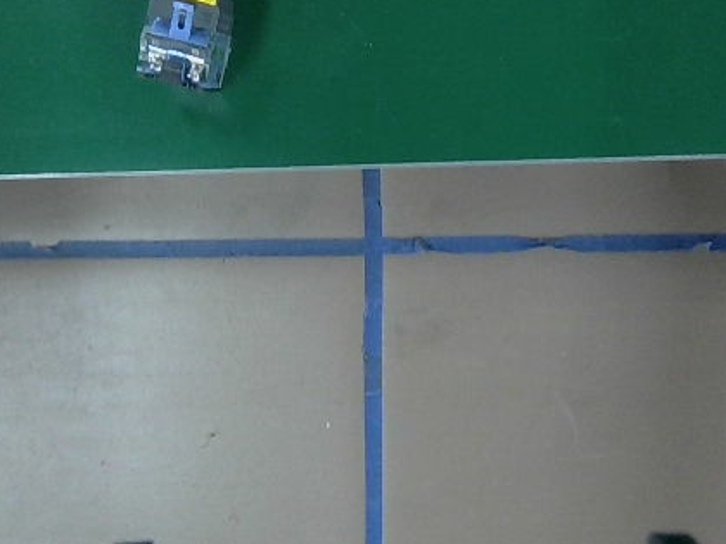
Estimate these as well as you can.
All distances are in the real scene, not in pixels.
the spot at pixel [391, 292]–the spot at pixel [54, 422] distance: 0.208 meters
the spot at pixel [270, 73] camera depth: 0.348 meters
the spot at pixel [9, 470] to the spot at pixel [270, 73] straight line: 0.287 meters
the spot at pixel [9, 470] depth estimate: 0.463 meters
